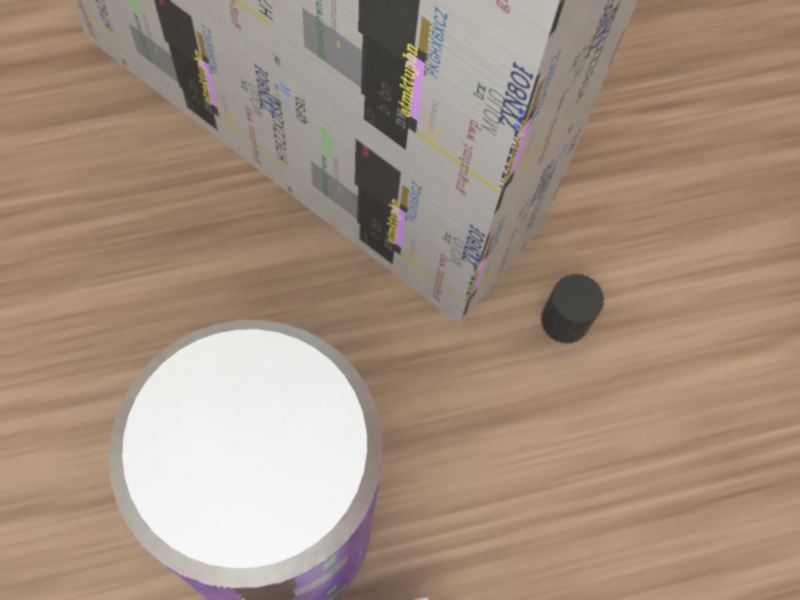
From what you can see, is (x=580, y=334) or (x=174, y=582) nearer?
(x=174, y=582)

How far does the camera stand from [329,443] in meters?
0.26

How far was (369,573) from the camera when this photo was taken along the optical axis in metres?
0.36

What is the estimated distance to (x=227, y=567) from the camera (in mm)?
244

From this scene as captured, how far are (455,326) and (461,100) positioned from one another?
0.14m

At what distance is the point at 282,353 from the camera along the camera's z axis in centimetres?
26.3

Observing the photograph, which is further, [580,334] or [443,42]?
[580,334]

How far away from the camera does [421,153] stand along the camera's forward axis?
30.9 centimetres

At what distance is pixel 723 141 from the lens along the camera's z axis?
43.2 cm

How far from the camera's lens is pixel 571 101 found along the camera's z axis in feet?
0.97

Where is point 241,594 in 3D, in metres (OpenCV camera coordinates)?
(-0.039, 0.072, 0.260)

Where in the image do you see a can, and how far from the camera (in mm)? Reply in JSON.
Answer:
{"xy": [250, 462], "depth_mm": 253}

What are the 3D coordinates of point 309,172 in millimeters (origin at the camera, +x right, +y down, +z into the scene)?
(-32, -46, 381)

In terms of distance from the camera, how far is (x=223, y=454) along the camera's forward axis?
253 mm

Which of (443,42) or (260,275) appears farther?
(260,275)

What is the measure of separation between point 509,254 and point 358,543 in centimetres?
14.1

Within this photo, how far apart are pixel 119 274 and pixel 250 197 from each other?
0.06 meters

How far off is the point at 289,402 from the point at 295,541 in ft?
0.11
